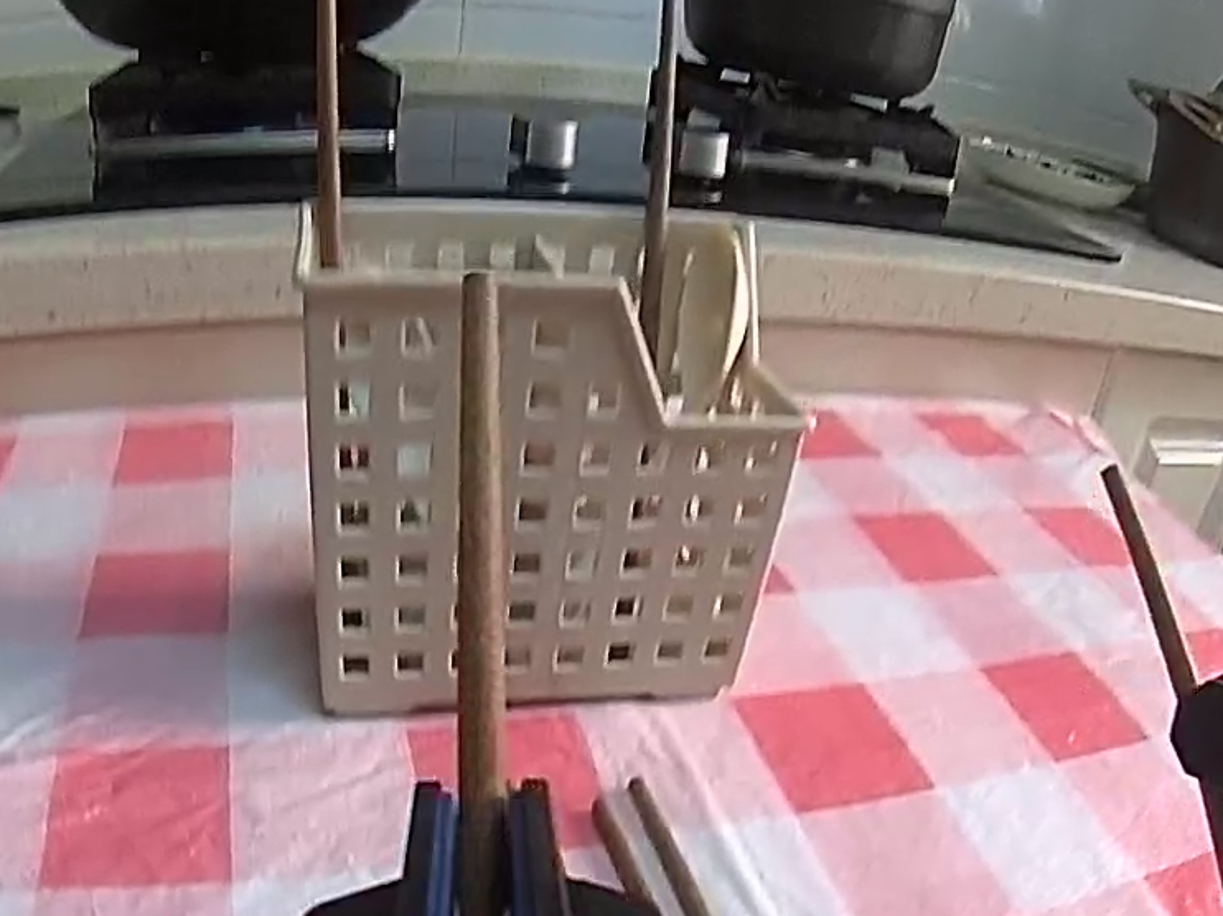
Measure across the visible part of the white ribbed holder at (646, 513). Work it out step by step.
Actual size ~ 14.2 cm
Edges: (310, 461), (804, 436)
Apparent size = sqrt((804 - 310)**2 + (461 - 436)**2) = 495 px
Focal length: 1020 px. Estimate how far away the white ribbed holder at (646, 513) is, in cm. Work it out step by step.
Depth = focal length * actual size / apparent size = 1020 * 14.2 / 495 = 29.3 cm
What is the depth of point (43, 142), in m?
0.661
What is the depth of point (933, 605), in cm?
40.4
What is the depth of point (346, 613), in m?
0.305
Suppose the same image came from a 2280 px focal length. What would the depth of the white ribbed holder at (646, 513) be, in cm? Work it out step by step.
Depth = focal length * actual size / apparent size = 2280 * 14.2 / 495 = 65.4 cm
